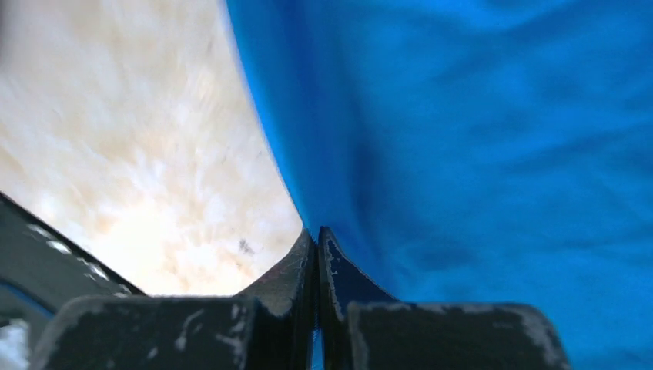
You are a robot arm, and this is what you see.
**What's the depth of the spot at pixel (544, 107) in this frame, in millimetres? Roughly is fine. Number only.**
156

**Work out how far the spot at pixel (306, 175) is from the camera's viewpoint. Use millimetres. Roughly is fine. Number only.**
183

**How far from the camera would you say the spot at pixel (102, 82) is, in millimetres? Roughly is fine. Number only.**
198

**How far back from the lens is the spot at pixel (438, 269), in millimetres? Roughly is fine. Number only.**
186

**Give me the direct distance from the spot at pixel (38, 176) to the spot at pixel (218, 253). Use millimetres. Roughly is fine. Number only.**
137

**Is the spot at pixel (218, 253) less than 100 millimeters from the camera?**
no

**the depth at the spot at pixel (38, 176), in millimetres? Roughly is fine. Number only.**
225

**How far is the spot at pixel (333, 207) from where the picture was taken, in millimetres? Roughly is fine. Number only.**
184

